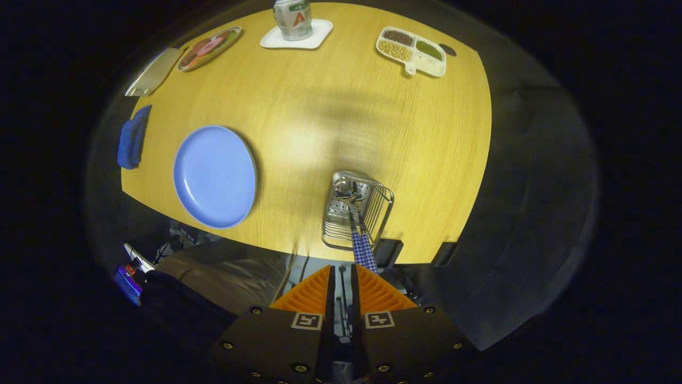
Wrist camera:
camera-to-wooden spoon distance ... no wooden spoon in this image
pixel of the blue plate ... 214,175
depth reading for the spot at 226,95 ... 22 cm
